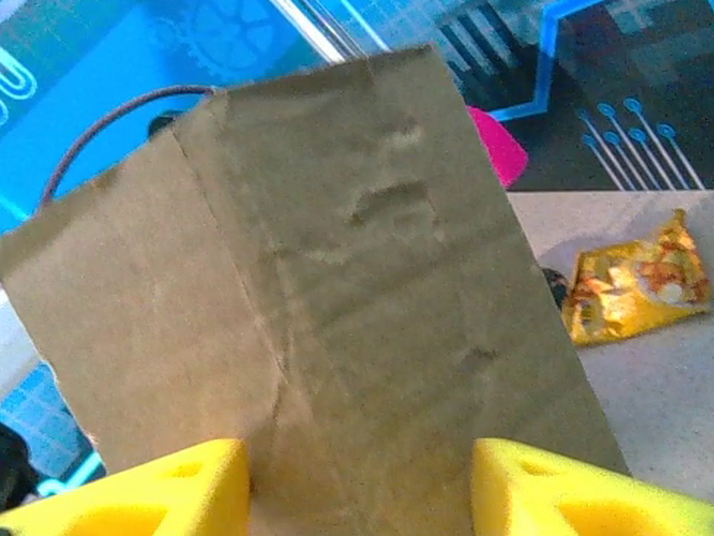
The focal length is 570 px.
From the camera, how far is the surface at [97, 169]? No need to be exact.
32 inches

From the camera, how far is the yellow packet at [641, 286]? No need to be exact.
22 inches

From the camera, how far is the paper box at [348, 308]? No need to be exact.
4 inches

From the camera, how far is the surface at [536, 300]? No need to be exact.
5 inches

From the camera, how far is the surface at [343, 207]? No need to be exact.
4 inches

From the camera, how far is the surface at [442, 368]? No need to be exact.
4 inches

